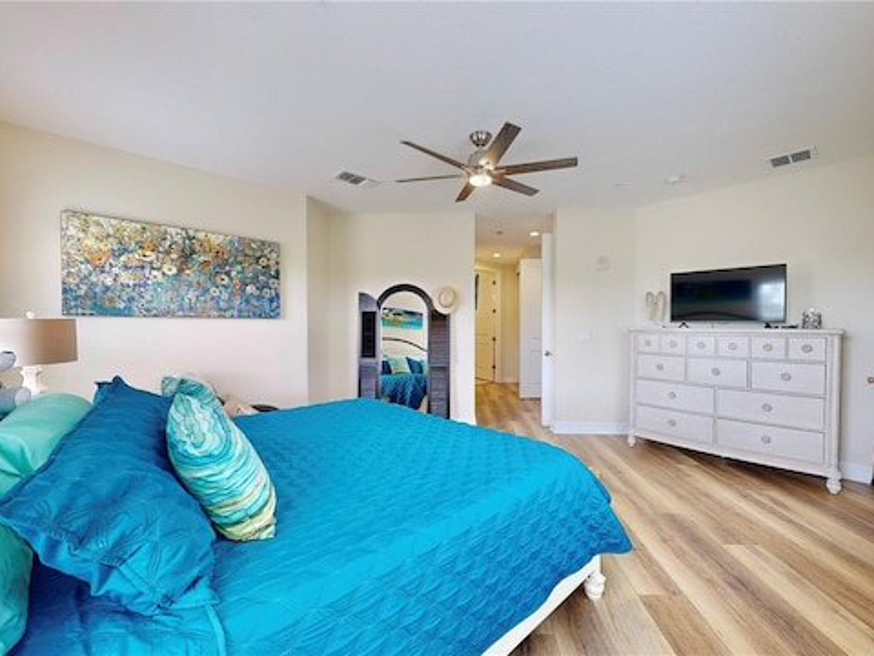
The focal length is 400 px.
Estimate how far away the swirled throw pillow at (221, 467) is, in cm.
105.7
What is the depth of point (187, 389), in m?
1.685
